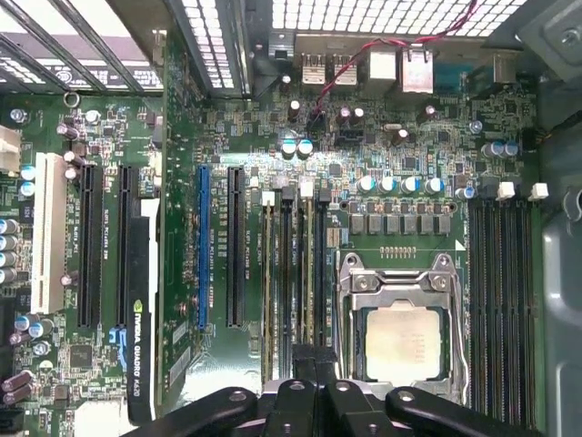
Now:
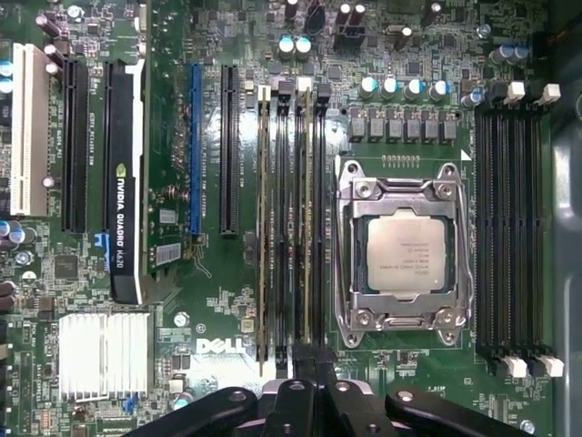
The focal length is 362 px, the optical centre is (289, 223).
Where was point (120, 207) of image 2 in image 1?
[137, 339]
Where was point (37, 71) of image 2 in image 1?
[57, 176]
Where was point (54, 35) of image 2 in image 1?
[72, 138]
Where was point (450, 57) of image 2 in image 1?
[444, 152]
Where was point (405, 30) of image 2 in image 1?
[401, 132]
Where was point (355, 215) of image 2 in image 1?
[354, 307]
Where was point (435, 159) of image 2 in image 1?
[430, 250]
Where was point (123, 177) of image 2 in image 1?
[139, 313]
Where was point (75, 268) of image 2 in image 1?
[89, 357]
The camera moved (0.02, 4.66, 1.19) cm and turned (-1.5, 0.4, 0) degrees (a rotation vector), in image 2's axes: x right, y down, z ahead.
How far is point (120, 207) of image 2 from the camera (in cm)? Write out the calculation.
Match in image 1: (137, 339)
Lens distortion: small
Corrected for the turn = (137, 339) rotated by (1.5, -0.4, 0) degrees = (135, 329)
Disparity in y = 329 − 207 = 122 px
Pixels from centre = 329 − 223 = 106 px
Depth = (focal length × move down − pixels from centre × move ahead) / disparity = (362 × 4.66 − 106 × 1.19) / 122 = (1686.92 − 126.14) / 122 = 1560.78 / 122 = 12.8 cm
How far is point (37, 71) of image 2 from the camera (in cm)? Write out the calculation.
Match in image 1: (57, 176)
Lens distortion: small
Corrected for the turn = (57, 176) rotated by (1.5, -0.4, 0) degrees = (53, 166)
Disparity in y = 166 − 71 = 95 px
Pixels from centre = 166 − 223 = -57 px
Depth = (focal length × move down − pixels from centre × move ahead) / disparity = (362 × 4.66 − (-57) × 1.19) / 95 = (1686.92 − (-67.83)) / 95 = 1754.75 / 95 = 18.5 cm
